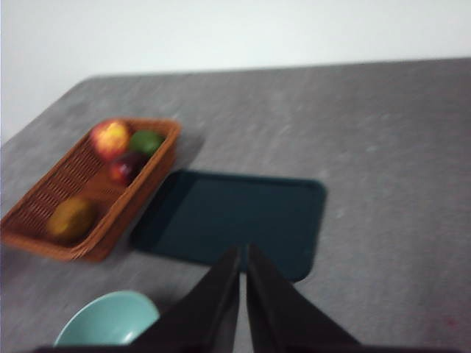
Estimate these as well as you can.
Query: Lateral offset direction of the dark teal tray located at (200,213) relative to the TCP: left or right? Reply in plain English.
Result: The lateral correction needed for the dark teal tray located at (200,213) is to the left.
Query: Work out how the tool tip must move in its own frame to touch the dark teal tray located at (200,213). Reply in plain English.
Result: The fingertips will meet the dark teal tray located at (200,213) after a gripper-frame move of 6.1 cm left, 16.2 cm down and 34.0 cm forward.
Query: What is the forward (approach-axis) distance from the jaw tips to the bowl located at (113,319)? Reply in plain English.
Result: Along the tool axis, the bowl located at (113,319) sits beyond the tool tip by 19.5 cm.
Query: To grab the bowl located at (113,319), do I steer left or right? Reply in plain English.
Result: For alignment with the bowl located at (113,319), the direction of travel is left.
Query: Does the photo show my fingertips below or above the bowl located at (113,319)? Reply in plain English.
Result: The fingertips appear above the bowl located at (113,319) in the photo.
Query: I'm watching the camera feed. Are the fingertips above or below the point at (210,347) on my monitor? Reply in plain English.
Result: The fingertips appear above the point at (210,347) in the image.
